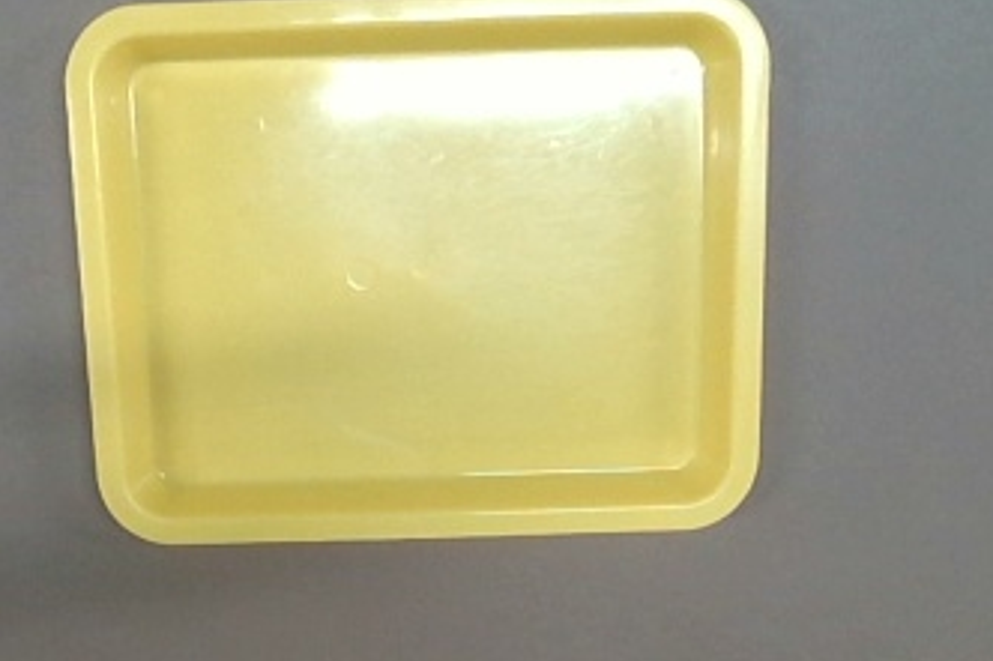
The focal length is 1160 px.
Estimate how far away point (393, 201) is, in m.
0.58
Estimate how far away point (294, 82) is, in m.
0.57
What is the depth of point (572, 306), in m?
0.59
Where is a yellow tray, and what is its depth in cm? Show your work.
Position in the image: (423, 249)
Opposite edges: (84, 275), (760, 256)
Size in pixels = sqrt((760 - 84)^2 + (275 - 256)^2) = 676 px
True size ≈ 32.8 cm
Depth = focal length * true size / size in pixels = 1160 * 32.8 / 676 = 56.3 cm
